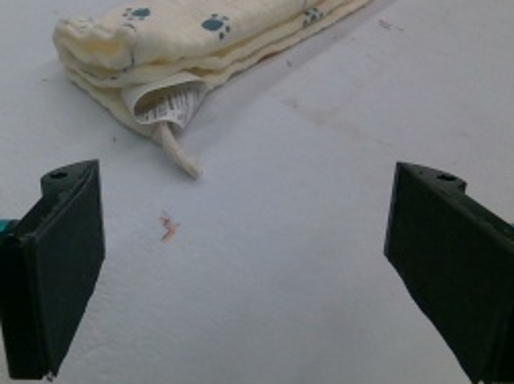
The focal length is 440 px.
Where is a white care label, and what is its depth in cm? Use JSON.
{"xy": [165, 100], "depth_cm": 19.9}
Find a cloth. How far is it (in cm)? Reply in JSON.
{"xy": [147, 57], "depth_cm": 18.7}
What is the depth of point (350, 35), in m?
0.26
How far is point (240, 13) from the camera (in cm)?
21.9
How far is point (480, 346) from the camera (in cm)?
7.3
